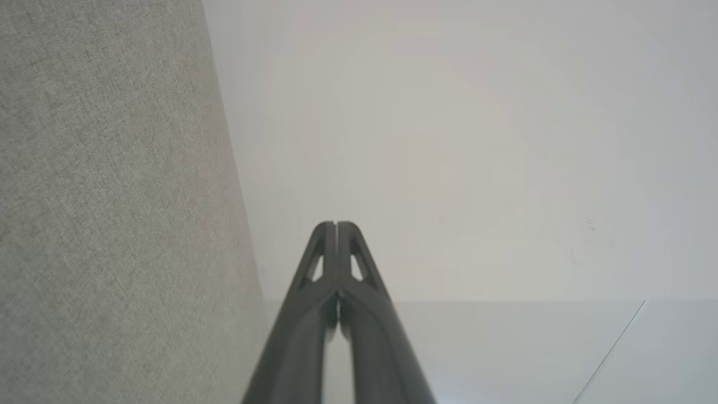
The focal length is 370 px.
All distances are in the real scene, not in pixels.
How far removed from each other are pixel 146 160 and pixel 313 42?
35.0 cm

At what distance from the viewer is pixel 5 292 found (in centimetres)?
13.9

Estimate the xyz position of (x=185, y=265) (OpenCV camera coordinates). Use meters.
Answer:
(-0.135, 0.049, 0.284)

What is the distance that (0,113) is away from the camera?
0.129 metres

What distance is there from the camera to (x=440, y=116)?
55.8 cm

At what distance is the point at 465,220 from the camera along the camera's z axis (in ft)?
2.193

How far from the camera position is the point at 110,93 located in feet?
0.619

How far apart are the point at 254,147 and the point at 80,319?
457mm

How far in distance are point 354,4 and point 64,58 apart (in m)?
0.397

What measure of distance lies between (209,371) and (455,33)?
48.9 centimetres

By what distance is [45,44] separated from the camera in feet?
0.475

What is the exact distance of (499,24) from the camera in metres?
0.474

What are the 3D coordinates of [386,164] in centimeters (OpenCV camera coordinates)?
(4.4, -6.3, 61.3)

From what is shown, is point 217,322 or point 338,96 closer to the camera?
point 217,322

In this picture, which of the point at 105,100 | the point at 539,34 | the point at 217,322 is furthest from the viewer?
the point at 539,34

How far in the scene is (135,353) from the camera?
0.227 metres

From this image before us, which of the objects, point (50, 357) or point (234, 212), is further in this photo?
point (234, 212)

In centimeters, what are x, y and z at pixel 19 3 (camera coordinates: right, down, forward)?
(-13.7, -8.0, 13.0)

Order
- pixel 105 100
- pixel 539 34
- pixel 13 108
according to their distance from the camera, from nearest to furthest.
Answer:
pixel 13 108
pixel 105 100
pixel 539 34

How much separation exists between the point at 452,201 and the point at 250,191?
0.360 m

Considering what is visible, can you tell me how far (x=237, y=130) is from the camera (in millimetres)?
591

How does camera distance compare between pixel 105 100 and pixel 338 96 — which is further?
pixel 338 96

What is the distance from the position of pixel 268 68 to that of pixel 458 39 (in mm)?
275
